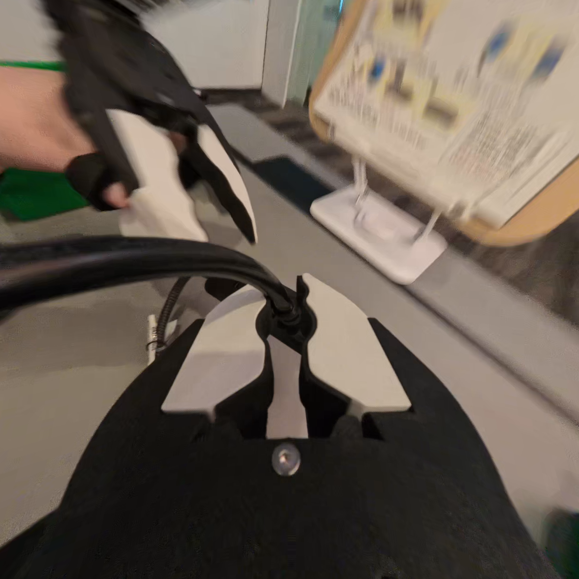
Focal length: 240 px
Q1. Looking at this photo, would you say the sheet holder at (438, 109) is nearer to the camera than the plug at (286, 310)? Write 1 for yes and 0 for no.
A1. 0

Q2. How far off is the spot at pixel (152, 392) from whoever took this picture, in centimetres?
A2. 6.8 cm

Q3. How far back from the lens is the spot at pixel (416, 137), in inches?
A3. 11.2 in

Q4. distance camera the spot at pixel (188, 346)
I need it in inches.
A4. 3.3 in

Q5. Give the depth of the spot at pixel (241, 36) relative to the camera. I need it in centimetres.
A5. 251.6 cm

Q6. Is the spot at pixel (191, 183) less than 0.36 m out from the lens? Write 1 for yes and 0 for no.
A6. 1

